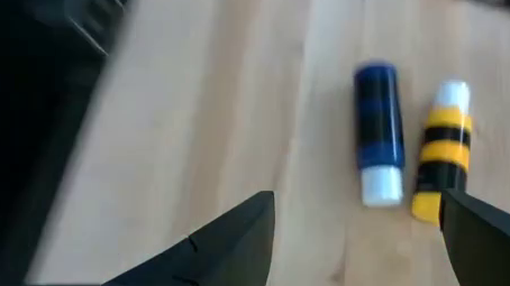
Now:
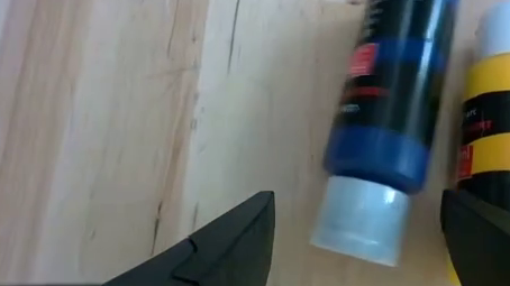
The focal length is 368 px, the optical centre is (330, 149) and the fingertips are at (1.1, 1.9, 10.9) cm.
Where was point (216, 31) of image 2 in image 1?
[303, 95]
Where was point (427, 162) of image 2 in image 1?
[404, 155]
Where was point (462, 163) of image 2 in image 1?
[420, 158]
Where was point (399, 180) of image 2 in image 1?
[391, 164]
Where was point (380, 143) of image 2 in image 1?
[381, 148]
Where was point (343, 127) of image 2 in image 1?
[363, 142]
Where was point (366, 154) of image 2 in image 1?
[375, 153]
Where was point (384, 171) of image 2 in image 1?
[384, 160]
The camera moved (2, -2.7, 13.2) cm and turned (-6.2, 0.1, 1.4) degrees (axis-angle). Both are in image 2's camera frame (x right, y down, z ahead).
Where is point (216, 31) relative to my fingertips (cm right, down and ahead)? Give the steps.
In image 1: (303, 95)
Lens distortion: small
With the camera's turn undone = (303, 95) rotated by (6.2, -0.1, -1.4) degrees = (300, 54)
Shift in x = 300 − 216 = 84 px
Pixels from centre = 300 − 330 = -30 px
Depth = (focal length × move right − pixels from centre × move ahead) / shift = (368 × 2 − (-30) × 13.2) / 84 = (736 − (-396)) / 84 = 1132 / 84 = 13.5 cm
Right of the camera = (x − centre x) × depth / focal length = (216 − 330) × 13.5 / 368 = -4.2 cm
Down from the camera = (y − centre y) × depth / focal length = (31 − 149) × 13.5 / 368 = -4.3 cm
From the fingertips = (right, down, depth) − fingertips = (-4.2, -4.3, 13.5) − (1.1, 1.9, 10.9) = (-5.3, -6.2, 2.6) cm
If I closed now, would that point be between the fingertips? no
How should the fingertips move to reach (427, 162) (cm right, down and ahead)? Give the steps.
In image 1: (404, 155)
Lens distortion: small
With the camera's turn undone = (404, 155) rotated by (6.2, -0.1, -1.4) degrees = (403, 113)
Shift in y = 113 − 162 = -49 px
Pixels from centre = 113 − 149 = -36 px
Depth = (focal length × move down − pixels from centre × move ahead) / shift = (368 × (-2.7) − (-36) × 13.2) / (-49) = (-993.6 − (-475.2)) / (-49) = -518.4 / (-49) = 10.6 cm
Right of the camera = (x − centre x) × depth / focal length = (427 − 330) × 10.6 / 368 = 2.8 cm
Down from the camera = (y − centre y) × depth / focal length = (162 − 149) × 10.6 / 368 = 0.4 cm
From the fingertips = (right, down, depth) − fingertips = (2.8, 0.4, 10.6) − (1.1, 1.9, 10.9) = (1.7, -1.5, -0.3) cm
If I closed now, would that point be between the fingertips? maybe
